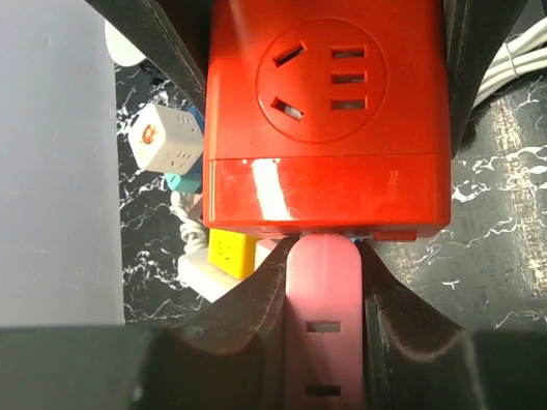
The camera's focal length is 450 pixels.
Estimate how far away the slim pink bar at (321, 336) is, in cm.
9.5
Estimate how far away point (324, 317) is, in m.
0.095
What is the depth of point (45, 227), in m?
0.682
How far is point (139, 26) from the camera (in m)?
0.101
